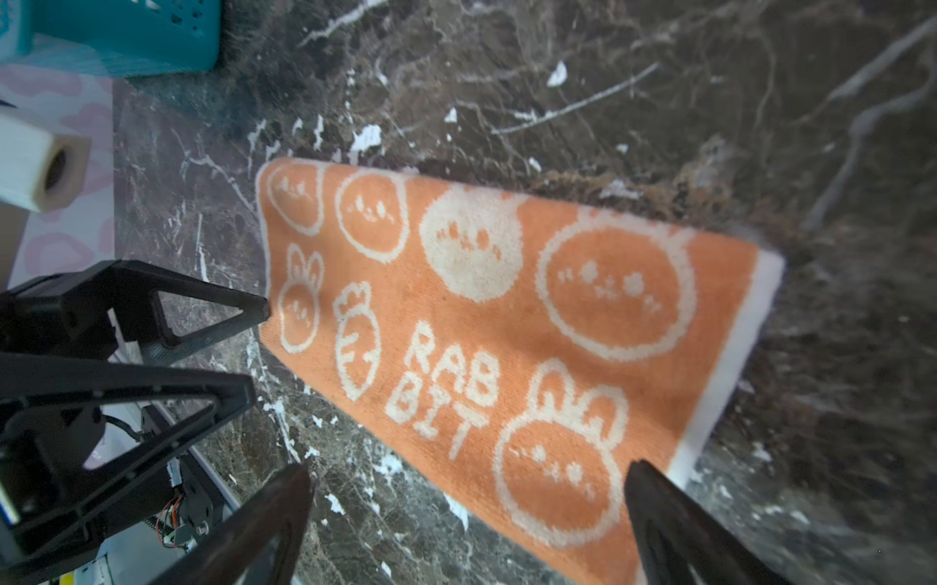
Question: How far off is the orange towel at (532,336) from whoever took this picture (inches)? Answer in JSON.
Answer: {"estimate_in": 5.2}

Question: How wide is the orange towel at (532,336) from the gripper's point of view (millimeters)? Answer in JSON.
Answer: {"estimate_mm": 123}

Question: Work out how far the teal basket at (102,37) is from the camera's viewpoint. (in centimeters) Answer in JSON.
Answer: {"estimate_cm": 21.1}

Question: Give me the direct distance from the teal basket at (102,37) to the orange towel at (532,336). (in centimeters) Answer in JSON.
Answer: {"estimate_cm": 32.1}

